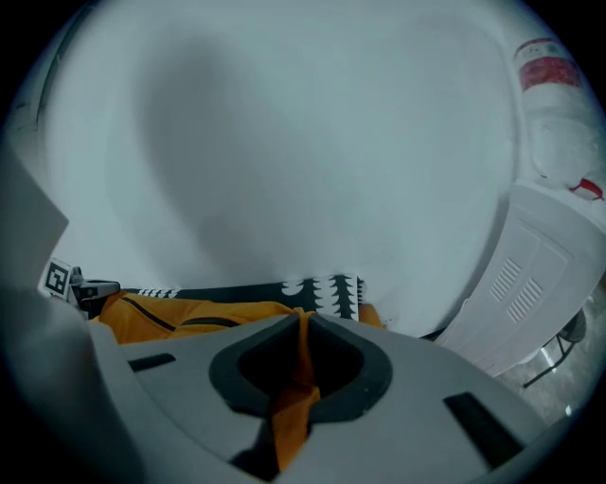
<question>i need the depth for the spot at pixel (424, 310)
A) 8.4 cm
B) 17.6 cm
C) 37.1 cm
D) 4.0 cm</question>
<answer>C)</answer>
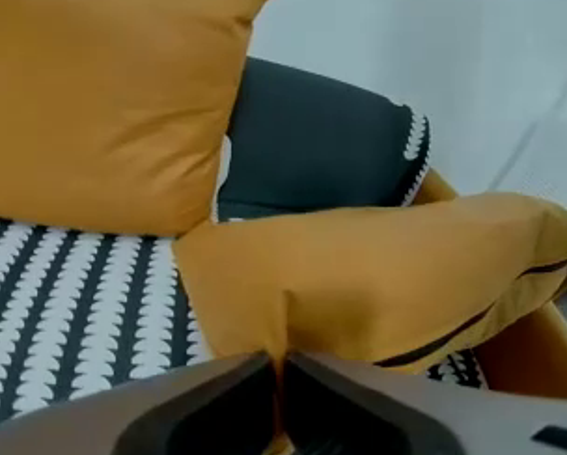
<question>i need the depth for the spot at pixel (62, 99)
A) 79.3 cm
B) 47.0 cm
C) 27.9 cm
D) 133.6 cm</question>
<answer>C)</answer>
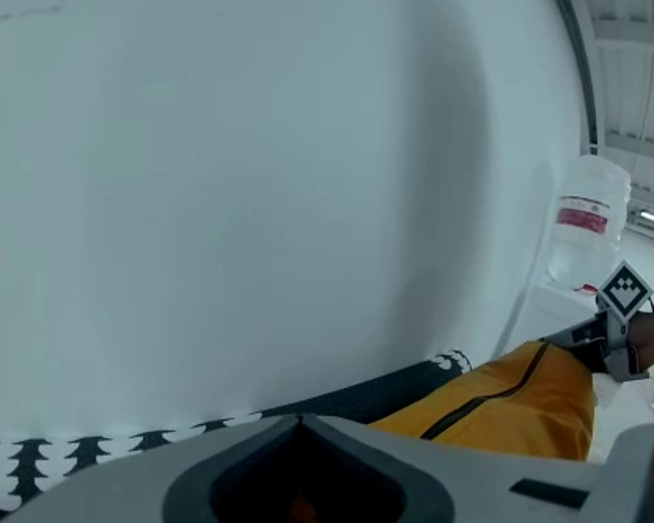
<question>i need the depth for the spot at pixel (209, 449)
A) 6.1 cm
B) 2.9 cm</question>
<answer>A)</answer>
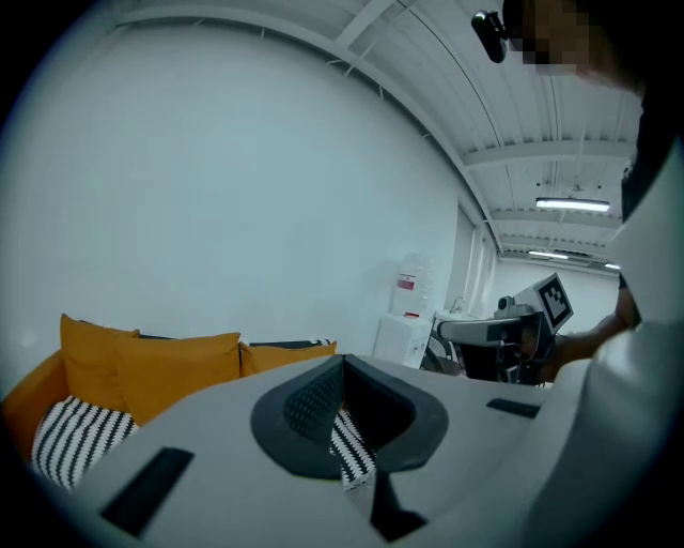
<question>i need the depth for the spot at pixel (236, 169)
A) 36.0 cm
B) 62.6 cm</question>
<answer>B)</answer>
